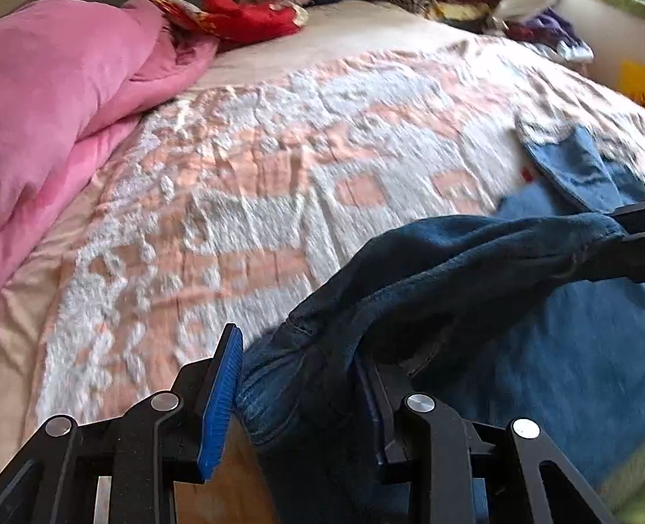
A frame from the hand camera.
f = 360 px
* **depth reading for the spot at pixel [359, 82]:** 54.4 centimeters.
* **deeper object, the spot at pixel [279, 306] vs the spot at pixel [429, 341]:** The spot at pixel [279, 306].
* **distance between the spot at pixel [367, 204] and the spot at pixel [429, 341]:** 21.6 centimeters.
